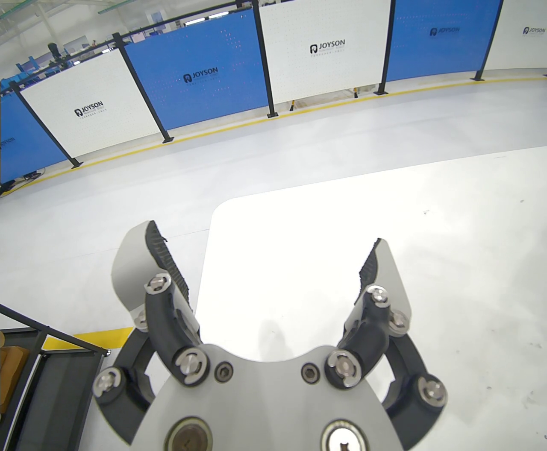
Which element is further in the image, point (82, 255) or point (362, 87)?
point (362, 87)

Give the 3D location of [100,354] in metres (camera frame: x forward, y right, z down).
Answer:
(0.945, -0.815, 0.606)

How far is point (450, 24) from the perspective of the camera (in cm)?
207.8

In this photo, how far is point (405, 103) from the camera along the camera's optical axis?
226.3cm

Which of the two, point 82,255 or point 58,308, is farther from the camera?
point 82,255

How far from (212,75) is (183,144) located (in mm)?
849

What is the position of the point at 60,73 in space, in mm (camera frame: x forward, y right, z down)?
(1999, -2272, -1734)

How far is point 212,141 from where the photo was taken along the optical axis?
7.937 ft

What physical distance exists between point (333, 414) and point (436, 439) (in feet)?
0.756

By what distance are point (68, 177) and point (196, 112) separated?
1.909 meters

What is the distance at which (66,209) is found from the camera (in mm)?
2017

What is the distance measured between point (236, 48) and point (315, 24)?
0.869m

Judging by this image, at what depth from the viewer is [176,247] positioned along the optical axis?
1.385m

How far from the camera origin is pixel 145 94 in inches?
90.42

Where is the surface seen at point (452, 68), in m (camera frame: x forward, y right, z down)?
(2.422, 2.460, -2.149)

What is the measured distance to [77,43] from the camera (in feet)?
7.451

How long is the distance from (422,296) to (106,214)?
7.533 ft

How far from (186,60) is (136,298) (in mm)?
2876

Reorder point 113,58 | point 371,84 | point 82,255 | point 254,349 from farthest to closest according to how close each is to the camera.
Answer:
point 371,84
point 113,58
point 82,255
point 254,349

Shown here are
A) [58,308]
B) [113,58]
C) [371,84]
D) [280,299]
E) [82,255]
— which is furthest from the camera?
[371,84]

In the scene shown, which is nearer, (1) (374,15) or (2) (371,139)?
(2) (371,139)

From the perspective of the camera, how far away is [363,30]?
6.918ft

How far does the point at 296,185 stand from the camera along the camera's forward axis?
5.203 feet
